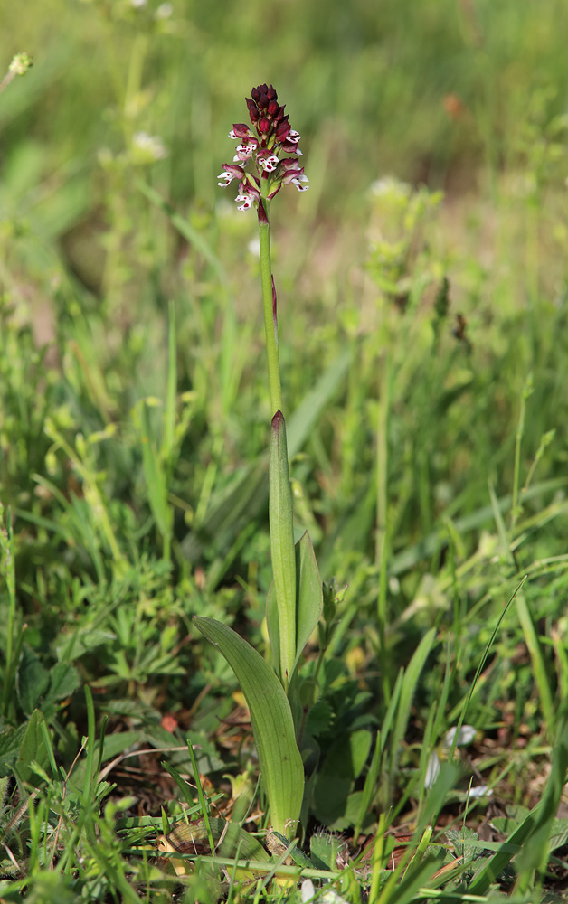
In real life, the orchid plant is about 18.2 cm long.
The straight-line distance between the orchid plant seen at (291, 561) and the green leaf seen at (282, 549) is 0.4 cm.
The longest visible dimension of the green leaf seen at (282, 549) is 6.6 cm.
